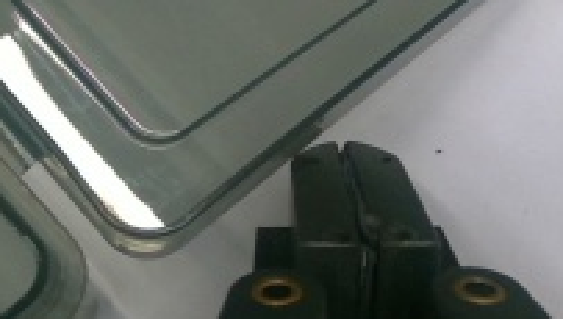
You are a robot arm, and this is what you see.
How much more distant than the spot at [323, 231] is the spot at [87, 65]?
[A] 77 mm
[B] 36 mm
[B] 36 mm
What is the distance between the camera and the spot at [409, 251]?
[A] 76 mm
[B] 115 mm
[A] 76 mm
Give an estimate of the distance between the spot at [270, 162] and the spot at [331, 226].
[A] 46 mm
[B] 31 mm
[B] 31 mm
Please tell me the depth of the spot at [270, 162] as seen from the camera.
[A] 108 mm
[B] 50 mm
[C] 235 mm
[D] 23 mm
[A] 108 mm
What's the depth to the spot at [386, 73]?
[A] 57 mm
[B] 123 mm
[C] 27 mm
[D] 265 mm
[B] 123 mm
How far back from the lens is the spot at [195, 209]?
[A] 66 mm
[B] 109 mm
[B] 109 mm
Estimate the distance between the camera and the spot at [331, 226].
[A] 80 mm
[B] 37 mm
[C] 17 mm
[A] 80 mm
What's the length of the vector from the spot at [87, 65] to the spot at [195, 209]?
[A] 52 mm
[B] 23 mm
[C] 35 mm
[C] 35 mm
